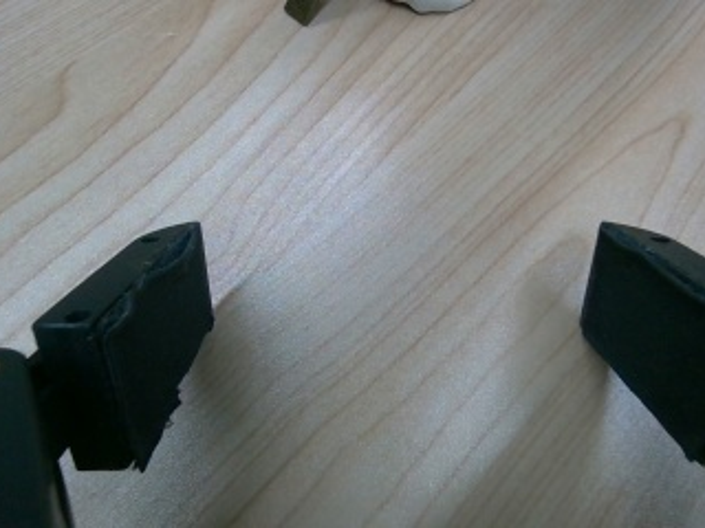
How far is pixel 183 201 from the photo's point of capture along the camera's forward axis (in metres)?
0.115

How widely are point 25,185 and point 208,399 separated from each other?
0.072 meters

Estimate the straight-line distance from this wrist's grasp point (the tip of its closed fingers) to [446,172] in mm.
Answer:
27

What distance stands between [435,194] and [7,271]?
9.9 cm

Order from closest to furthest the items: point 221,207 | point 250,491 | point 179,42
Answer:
point 250,491
point 221,207
point 179,42

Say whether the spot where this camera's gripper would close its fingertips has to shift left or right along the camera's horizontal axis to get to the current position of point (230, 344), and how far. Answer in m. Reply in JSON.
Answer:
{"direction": "left", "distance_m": 0.039}

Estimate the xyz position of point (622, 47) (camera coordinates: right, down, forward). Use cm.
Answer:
(7.7, -6.2, 13.3)

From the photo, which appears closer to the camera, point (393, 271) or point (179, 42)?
point (393, 271)

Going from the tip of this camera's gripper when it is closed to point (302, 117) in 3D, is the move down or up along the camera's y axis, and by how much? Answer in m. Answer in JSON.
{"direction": "up", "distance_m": 0.040}

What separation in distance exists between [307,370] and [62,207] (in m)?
0.071

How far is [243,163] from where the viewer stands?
0.390 feet

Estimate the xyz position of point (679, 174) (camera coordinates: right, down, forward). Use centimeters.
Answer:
(8.1, -2.2, 11.6)

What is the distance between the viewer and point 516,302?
103 mm

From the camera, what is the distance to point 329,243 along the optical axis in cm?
11.0

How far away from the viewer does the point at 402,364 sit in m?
0.098

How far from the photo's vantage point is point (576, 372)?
0.097 meters

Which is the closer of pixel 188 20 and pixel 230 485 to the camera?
pixel 230 485

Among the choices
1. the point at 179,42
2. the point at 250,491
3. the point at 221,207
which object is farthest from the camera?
the point at 179,42

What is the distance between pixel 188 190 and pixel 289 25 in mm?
60

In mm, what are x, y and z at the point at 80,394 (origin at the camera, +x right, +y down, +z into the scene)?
(-35, 17, 61)

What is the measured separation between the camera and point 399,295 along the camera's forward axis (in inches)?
4.10

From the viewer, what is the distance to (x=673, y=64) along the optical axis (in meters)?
0.131

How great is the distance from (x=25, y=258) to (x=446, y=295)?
0.095 m

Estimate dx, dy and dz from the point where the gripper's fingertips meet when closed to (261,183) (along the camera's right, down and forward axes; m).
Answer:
(-0.035, -0.022, 0.005)

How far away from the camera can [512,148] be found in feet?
0.393

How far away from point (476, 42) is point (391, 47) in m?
0.025

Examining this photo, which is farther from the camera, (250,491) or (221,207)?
(221,207)
